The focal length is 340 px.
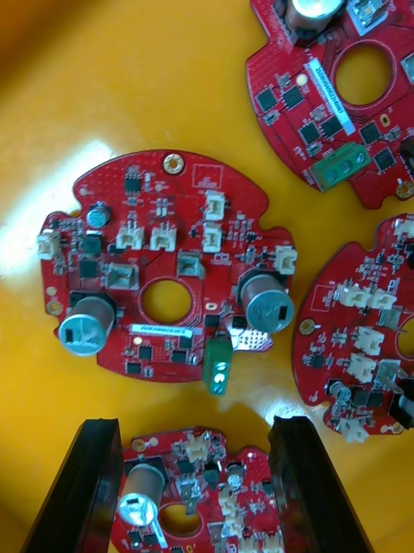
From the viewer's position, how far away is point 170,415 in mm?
146

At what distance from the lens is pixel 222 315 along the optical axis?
130mm

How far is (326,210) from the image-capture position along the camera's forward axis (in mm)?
129

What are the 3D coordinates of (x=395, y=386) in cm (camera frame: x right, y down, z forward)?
(7.7, 4.7, 13.2)

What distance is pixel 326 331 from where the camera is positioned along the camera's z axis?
0.12 m

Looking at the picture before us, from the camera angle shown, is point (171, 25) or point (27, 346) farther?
point (27, 346)

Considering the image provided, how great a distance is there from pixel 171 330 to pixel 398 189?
0.10 metres

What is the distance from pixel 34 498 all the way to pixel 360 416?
0.15 metres

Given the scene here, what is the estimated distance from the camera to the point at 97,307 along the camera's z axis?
118mm

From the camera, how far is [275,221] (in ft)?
0.43

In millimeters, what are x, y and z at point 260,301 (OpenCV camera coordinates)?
(20, 11, 110)

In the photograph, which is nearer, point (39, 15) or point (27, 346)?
point (39, 15)

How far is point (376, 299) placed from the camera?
117 millimetres

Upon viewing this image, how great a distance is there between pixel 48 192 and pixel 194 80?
6.6 cm

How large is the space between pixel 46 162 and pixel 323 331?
119mm

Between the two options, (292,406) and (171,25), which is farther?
(292,406)

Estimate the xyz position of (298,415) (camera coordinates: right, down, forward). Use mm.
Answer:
(44, 64, 148)

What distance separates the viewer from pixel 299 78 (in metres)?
0.12

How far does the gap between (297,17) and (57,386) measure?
158 millimetres

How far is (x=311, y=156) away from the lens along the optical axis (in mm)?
122

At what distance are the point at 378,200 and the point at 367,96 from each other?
37 mm
